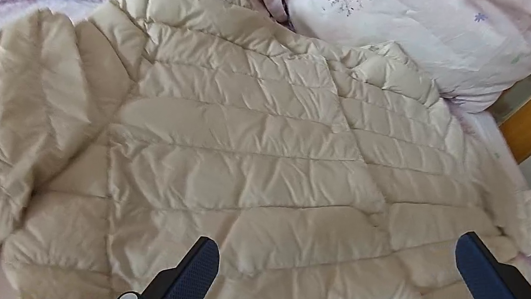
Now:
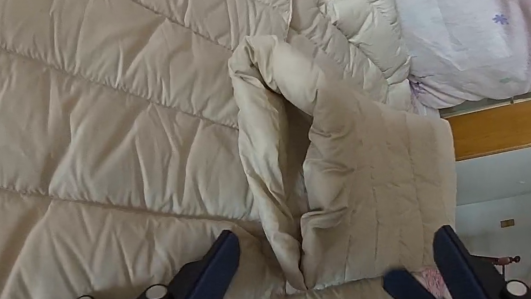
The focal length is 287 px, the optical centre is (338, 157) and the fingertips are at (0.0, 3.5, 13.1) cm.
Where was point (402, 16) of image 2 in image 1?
[412, 54]
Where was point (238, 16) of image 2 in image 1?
[305, 100]
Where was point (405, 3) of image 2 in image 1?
[409, 44]
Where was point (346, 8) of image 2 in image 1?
[369, 68]
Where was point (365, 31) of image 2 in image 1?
[390, 77]
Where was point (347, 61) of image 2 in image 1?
[387, 103]
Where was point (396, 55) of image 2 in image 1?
[421, 84]
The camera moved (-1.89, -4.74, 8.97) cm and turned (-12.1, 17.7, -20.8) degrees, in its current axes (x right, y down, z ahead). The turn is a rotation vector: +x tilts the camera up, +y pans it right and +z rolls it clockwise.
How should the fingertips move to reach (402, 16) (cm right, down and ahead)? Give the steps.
In image 1: (412, 54)
Lens distortion: too large to triangulate
Estimated depth ≈ 28.5 cm
Right of the camera ≈ 7.1 cm
Down from the camera ≈ -15.6 cm
Offset = (right, down, depth) - fingertips = (7.1, -15.6, 28.5) - (0.0, 3.5, 13.1) = (7.1, -19.1, 15.4) cm
Between the fingers? no
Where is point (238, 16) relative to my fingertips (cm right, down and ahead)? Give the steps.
In image 1: (305, 100)
Lens distortion: too large to triangulate
Estimated depth ≈ 13.8 cm
Right of the camera ≈ -5.6 cm
Down from the camera ≈ -7.8 cm
Offset = (right, down, depth) - fingertips = (-5.6, -7.8, 13.8) - (0.0, 3.5, 13.1) = (-5.6, -11.3, 0.7) cm
Between the fingers? no
